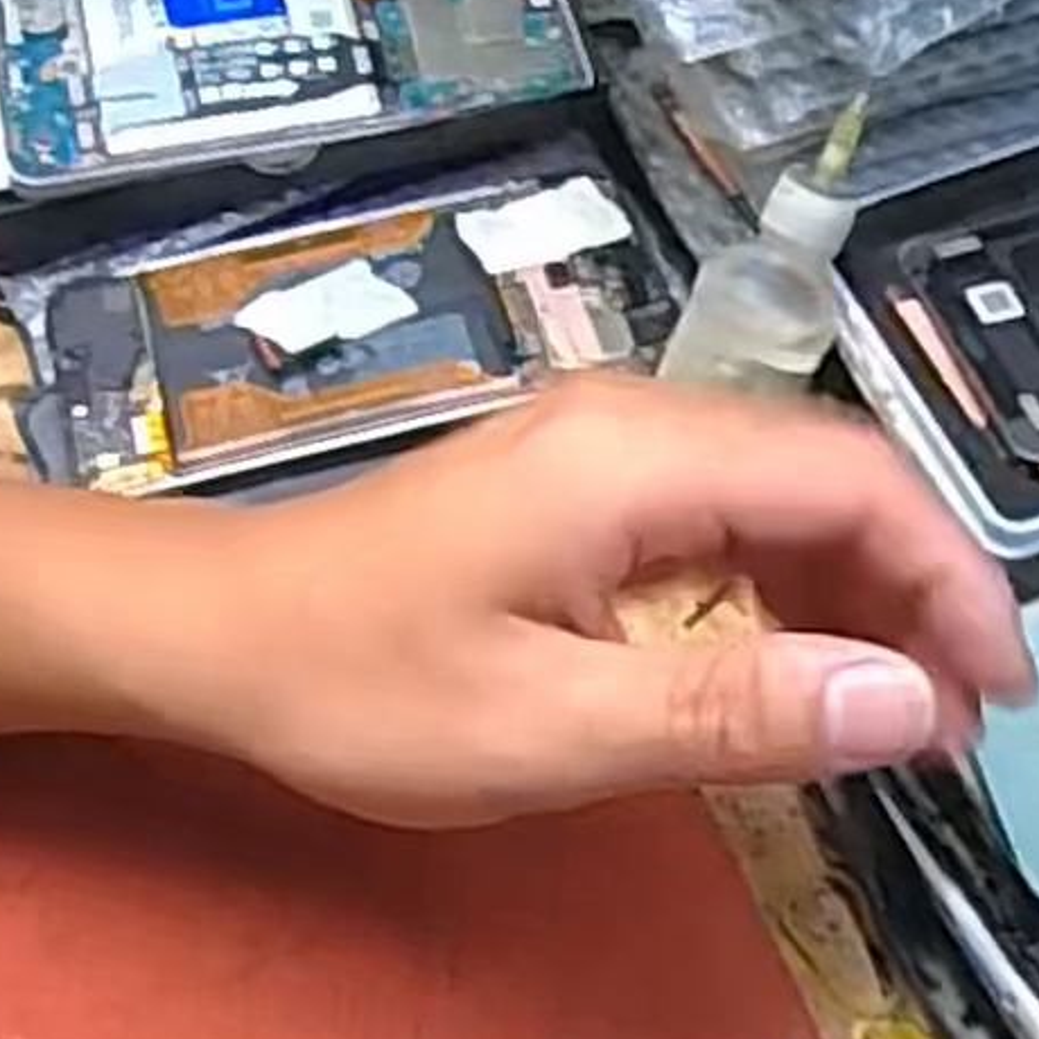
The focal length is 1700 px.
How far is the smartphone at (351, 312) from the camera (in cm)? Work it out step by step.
Opposite edges: (17, 411), (673, 264)
True size parallel to the image plane ≈ 17.4 cm
Apparent size = √((673 − 17)² + (411 − 264)²) = 672 px
Depth = focal length × true size / apparent size = 1700 × 17.4 / 672 = 44.0 cm
